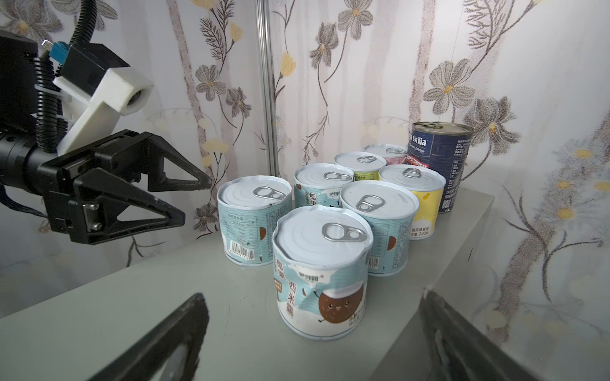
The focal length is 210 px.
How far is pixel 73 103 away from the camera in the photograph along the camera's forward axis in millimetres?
179

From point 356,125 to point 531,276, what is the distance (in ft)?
1.632

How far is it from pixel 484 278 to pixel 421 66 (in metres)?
0.470

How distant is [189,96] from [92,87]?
0.566 m

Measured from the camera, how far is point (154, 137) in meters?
0.254

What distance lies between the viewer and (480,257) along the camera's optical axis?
1.601 feet

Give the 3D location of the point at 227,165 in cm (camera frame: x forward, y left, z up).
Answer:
(81.2, 32.4, 6.1)

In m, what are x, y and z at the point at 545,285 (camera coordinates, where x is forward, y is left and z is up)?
(0.419, -0.453, -0.190)

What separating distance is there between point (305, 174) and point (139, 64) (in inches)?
23.85

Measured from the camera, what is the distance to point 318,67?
664mm

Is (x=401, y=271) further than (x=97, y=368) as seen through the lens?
Yes

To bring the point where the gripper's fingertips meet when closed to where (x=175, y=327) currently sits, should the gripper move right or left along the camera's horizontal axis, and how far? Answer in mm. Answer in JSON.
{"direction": "left", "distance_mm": 48}

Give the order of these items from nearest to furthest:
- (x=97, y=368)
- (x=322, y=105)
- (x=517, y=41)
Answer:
1. (x=97, y=368)
2. (x=517, y=41)
3. (x=322, y=105)

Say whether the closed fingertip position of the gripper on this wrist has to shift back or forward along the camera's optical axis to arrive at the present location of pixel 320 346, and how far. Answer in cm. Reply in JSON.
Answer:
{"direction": "forward", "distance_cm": 5.5}

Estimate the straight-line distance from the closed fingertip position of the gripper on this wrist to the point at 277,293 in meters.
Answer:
0.083

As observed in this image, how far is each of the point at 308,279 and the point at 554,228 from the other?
0.513 meters

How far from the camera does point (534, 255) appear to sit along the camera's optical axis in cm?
42.0

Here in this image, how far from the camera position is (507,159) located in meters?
0.415

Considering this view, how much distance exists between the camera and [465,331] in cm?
7.2

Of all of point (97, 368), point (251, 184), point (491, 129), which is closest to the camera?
point (97, 368)

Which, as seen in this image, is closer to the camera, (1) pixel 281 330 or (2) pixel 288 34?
(1) pixel 281 330

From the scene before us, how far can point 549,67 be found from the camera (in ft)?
1.142

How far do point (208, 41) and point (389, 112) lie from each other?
1.893 feet

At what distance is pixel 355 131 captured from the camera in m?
0.633

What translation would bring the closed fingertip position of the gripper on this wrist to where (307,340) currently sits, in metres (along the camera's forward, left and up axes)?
(0.059, 0.004, -0.055)

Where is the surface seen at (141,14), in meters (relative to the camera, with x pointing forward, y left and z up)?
(0.542, 0.436, 0.399)

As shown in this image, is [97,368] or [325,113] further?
[325,113]
